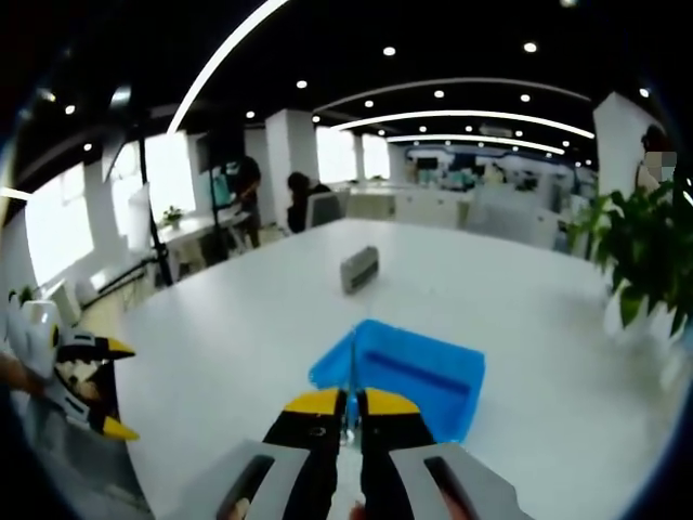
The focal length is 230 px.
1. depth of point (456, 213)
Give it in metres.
2.301 metres
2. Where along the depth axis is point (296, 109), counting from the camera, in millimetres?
3477 millimetres
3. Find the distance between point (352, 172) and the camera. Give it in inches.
225.2 inches
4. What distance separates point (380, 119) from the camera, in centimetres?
448.4 centimetres
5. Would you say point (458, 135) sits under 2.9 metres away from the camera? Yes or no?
no
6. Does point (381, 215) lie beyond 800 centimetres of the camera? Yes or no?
no
